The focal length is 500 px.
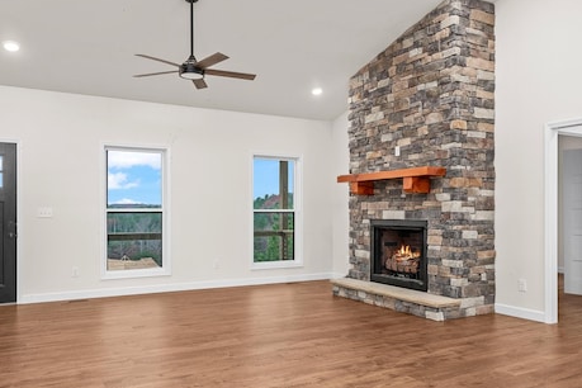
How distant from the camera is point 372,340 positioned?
4.38 metres

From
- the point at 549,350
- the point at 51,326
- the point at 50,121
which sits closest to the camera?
the point at 549,350

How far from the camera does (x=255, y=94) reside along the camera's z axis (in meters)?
7.14

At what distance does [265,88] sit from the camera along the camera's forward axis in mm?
6955

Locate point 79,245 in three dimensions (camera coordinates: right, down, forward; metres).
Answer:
(-2.82, 0.69, 6.56)

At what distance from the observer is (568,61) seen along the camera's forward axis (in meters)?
4.95

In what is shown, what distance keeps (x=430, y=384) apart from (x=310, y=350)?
1.12 meters

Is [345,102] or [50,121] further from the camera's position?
[345,102]

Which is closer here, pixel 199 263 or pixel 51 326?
pixel 51 326

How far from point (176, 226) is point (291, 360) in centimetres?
389

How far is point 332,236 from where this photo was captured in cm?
856

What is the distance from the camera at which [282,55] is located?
241 inches

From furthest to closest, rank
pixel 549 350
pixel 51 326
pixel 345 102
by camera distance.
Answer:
pixel 345 102
pixel 51 326
pixel 549 350

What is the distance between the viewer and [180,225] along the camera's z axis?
724 cm

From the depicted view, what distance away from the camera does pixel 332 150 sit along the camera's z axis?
8.59 m

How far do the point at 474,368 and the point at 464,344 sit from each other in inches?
26.2

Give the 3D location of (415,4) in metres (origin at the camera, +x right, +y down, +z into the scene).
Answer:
(1.36, -2.07, 5.48)

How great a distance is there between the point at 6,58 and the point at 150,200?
8.50ft

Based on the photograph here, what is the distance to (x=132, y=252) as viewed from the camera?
7.13 m

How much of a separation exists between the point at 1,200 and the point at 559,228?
8.33 m

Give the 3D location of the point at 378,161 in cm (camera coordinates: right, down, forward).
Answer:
(113, -41, 641)

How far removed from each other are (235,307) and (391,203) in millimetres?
2312

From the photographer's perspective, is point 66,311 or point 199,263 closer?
point 66,311
